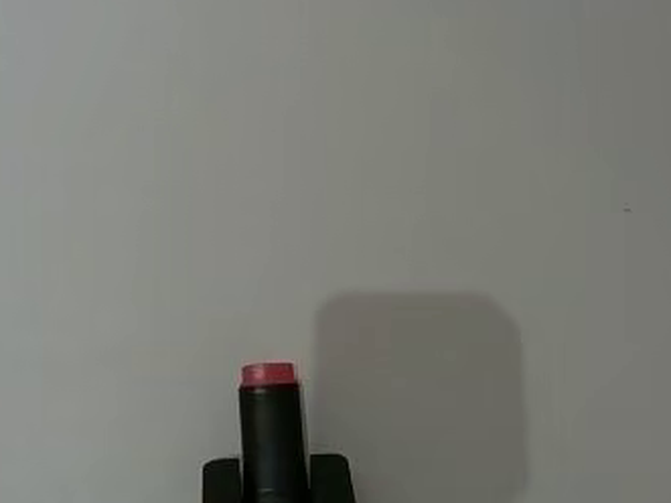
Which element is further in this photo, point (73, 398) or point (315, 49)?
point (315, 49)

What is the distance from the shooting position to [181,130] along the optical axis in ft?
0.686

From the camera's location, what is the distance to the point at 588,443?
21.4 centimetres

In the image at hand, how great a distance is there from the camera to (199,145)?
209 mm

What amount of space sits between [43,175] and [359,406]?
0.100 m

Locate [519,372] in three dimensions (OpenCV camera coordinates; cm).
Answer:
(4.7, 3.1, 21.3)

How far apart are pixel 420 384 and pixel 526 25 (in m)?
0.108

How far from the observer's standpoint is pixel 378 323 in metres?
0.208

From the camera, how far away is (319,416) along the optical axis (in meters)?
0.201

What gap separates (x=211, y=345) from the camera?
0.652 ft

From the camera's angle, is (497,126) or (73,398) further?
(497,126)

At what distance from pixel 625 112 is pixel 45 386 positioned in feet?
0.572

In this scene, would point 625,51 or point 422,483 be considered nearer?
point 422,483

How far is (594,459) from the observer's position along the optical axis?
0.213m

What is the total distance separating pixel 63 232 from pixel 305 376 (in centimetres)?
7.1

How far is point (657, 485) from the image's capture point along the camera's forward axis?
0.216 metres

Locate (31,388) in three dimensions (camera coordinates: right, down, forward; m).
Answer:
(-0.074, 0.033, 0.188)

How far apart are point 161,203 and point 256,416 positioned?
0.233 ft

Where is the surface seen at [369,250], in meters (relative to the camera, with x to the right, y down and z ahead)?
(0.009, 0.000, 0.212)

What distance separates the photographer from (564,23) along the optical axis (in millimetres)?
237

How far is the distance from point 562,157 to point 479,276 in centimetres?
4.3
